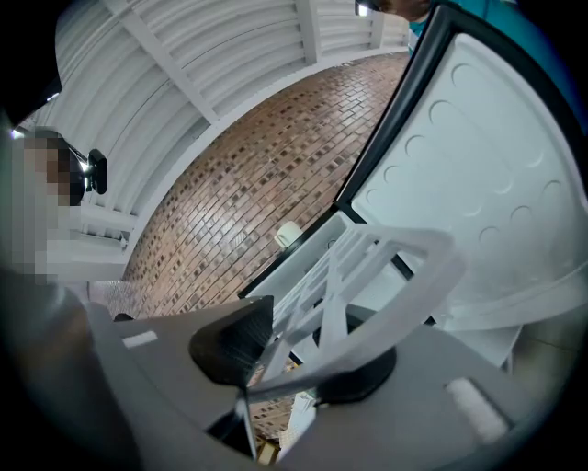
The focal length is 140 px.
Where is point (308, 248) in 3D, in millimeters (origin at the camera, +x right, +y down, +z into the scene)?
(40, 50, 400)

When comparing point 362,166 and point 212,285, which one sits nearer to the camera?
point 362,166

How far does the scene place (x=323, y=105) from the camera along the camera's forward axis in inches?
34.41

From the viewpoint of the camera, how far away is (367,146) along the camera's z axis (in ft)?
0.635

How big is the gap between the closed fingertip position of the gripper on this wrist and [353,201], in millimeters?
253

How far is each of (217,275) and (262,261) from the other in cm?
32.0

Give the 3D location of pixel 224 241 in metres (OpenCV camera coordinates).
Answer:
(-0.431, 0.062, 0.803)

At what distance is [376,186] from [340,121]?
934mm

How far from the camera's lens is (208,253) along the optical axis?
2.657ft

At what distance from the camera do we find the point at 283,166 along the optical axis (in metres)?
0.822

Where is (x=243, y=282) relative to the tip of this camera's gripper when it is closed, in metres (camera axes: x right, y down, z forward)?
(-0.282, 0.240, 0.634)

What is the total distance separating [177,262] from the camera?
2.770ft

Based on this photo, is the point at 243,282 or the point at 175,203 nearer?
the point at 243,282

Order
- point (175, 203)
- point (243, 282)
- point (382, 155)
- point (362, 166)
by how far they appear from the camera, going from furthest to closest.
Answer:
point (175, 203), point (243, 282), point (362, 166), point (382, 155)

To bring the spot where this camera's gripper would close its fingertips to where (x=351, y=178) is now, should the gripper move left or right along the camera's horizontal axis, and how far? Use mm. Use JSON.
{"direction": "right", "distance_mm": 119}

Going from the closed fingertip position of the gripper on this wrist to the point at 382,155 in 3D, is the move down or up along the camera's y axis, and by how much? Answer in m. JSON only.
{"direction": "up", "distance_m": 0.176}

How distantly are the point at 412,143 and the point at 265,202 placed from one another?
73.8 centimetres

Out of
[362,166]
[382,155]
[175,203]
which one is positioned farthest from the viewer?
[175,203]

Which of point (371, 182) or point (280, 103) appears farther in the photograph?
point (280, 103)

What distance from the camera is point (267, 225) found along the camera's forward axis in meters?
0.772

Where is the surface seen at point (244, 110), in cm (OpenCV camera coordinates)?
(-46.1, -111.7, 100.7)

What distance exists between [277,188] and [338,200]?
22.20 inches

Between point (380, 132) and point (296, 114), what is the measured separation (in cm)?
106.2

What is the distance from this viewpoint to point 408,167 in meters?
0.169

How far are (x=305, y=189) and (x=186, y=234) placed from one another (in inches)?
35.02

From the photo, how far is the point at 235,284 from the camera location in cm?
74.7

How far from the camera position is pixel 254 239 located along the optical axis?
77.1 cm
